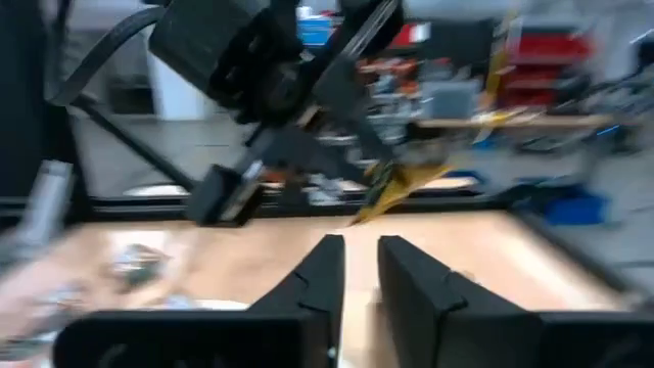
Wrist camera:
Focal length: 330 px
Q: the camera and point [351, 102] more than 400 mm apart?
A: nope
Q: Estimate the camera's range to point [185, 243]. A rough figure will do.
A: 485 mm
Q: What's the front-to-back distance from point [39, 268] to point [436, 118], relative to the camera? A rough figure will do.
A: 1526 mm
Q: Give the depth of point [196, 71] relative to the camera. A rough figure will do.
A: 151 mm
